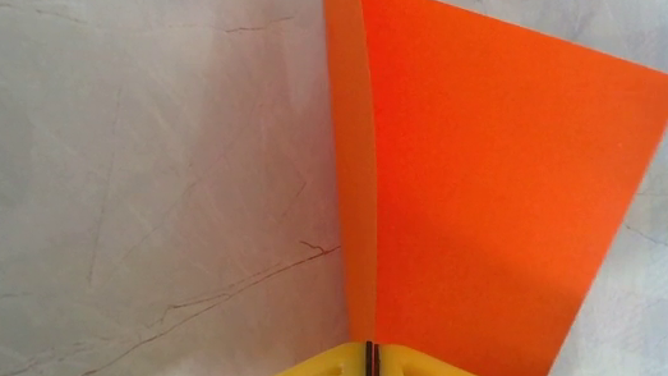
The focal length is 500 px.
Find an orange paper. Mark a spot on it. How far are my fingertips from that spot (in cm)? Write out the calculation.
Where the fingertips would meet: at (373, 374), depth ≈ 9.3 cm
Orange paper: at (497, 141), depth ≈ 12.8 cm
Ahead = object depth − fingertip depth = 12.8 − 9.3 = 3.5 cm
Right of the fingertips ≈ 3.2 cm
Down from the fingertips ≈ -4.6 cm
Total distance = √(ahead² + right² + down²) = √(3.5² + 3.2² + (-4.6)²) = 6.6 cm
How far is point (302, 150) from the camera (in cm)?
11.6
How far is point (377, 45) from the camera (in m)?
0.121
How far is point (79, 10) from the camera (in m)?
0.085
